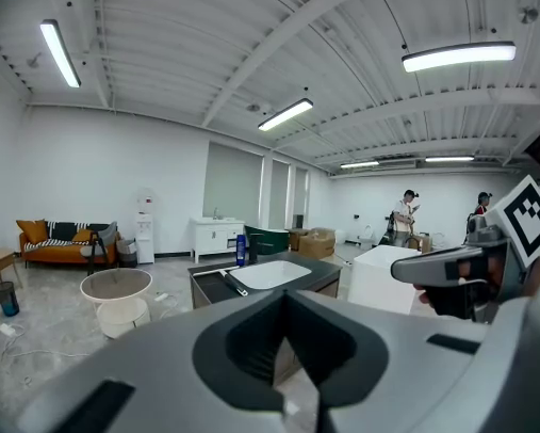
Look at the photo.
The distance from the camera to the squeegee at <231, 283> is 0.663 m.
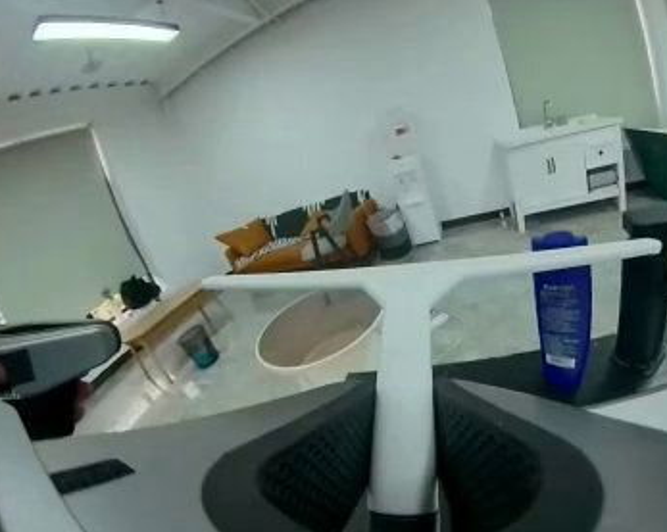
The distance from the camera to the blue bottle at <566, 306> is 0.205 m.
